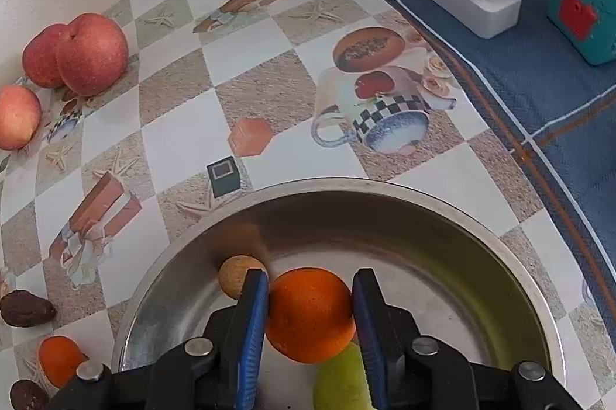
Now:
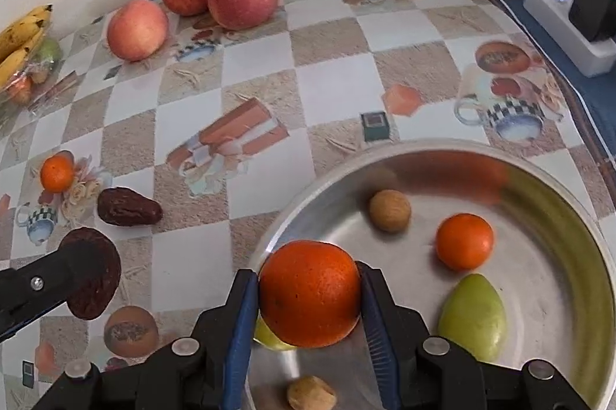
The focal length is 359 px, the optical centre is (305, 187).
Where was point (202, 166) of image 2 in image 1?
[77, 256]
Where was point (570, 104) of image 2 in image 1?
[463, 83]
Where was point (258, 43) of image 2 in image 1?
[111, 106]
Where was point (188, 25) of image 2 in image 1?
[59, 98]
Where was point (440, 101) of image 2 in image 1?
[294, 125]
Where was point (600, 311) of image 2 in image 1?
[529, 350]
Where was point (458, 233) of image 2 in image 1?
[314, 300]
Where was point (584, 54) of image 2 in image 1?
[476, 13]
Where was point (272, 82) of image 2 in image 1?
[122, 149]
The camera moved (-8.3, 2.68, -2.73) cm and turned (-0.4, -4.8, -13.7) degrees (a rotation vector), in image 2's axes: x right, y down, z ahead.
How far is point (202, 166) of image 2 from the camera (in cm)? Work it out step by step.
Same point in image 1: (77, 256)
Lens distortion: too large to triangulate
Estimated depth ≈ 27.7 cm
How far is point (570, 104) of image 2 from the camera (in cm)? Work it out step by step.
Same point in image 1: (463, 83)
Lens distortion: too large to triangulate
Estimated depth ≈ 23.4 cm
